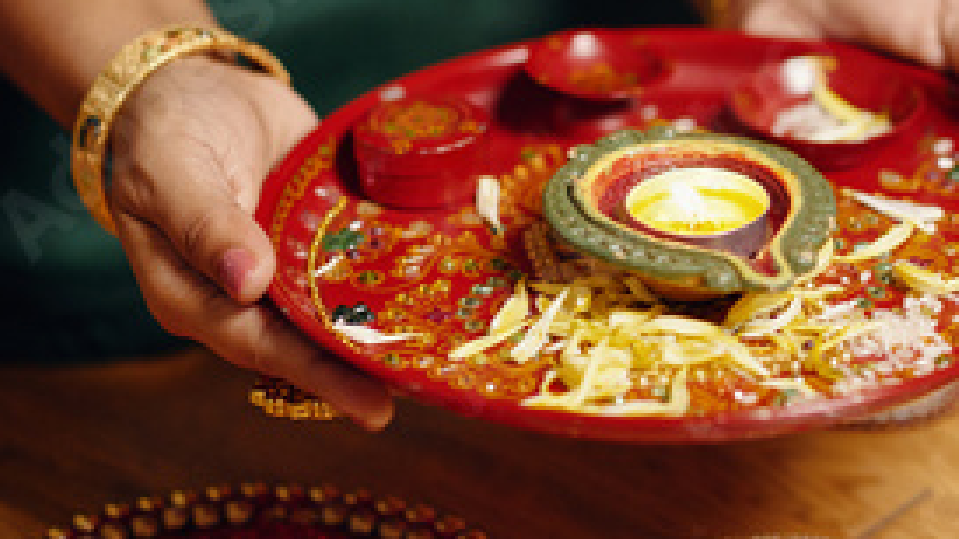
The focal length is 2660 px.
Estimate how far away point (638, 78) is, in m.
0.857
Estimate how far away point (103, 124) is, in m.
0.807
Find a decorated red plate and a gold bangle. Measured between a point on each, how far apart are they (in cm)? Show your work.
Decorated red plate: pixel (498, 218), depth ~ 79.8 cm
Gold bangle: pixel (134, 78), depth ~ 81.2 cm
Difference in the image plane ~ 12.0 cm
Depth difference = 81.2 - 79.8 = 1.4 cm
Distance = sqrt(difference in the image plane**2 + depth difference**2) = sqrt(12.0**2 + 1.4**2) = 12.1 cm
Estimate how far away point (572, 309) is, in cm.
74.3
